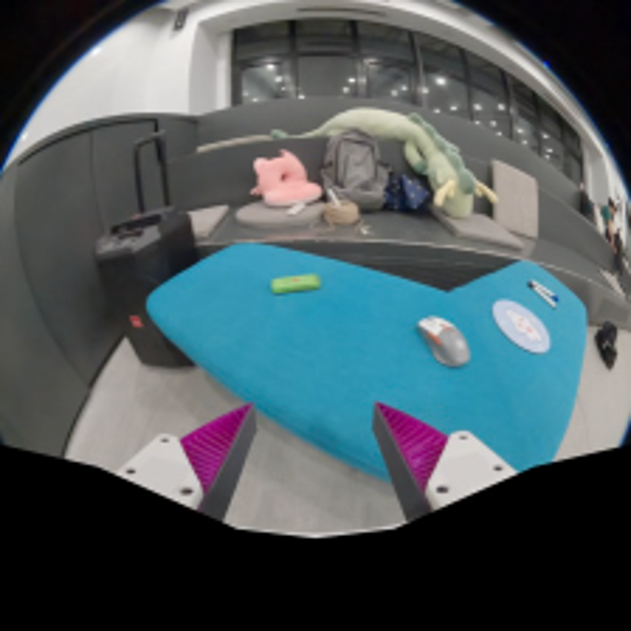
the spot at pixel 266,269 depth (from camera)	681 millimeters
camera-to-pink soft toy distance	1120 millimeters
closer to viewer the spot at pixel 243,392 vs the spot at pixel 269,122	The spot at pixel 243,392
